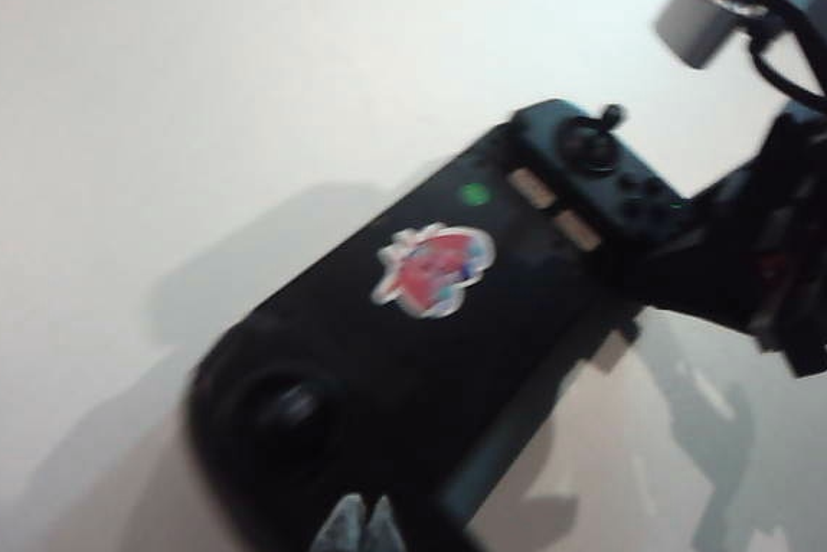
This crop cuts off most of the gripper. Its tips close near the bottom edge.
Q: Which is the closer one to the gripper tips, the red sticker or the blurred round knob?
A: the blurred round knob
